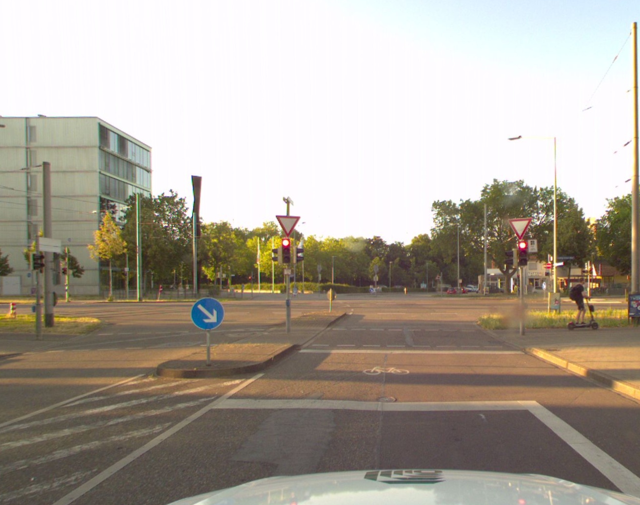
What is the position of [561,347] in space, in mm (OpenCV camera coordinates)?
(5903, 2263, 10714)

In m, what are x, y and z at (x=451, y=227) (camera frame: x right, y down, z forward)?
(21.28, -3.96, 74.15)

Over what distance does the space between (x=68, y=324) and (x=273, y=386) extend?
55.1 ft

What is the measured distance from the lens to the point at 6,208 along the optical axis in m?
79.7

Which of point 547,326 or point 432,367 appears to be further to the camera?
point 547,326

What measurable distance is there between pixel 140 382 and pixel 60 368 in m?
3.37

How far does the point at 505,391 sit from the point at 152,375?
239 inches

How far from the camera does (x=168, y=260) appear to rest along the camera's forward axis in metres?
76.0

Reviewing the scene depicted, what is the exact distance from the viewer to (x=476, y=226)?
207ft

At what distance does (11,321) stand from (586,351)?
77.9ft

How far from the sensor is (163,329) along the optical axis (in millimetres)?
19384

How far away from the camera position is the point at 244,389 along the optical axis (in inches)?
285

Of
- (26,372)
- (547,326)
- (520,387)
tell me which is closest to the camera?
(520,387)

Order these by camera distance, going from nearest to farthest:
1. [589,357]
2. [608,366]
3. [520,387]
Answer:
[520,387] → [608,366] → [589,357]

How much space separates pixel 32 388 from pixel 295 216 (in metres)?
9.54

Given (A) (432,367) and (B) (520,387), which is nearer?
(B) (520,387)

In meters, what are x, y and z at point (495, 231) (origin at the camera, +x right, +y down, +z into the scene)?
(27.89, -3.28, 72.16)

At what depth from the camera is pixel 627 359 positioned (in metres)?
8.33

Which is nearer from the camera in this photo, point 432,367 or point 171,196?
point 432,367

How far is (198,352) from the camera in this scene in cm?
1093

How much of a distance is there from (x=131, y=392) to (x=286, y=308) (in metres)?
23.0

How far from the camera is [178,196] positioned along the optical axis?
263ft

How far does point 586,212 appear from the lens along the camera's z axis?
5646 cm
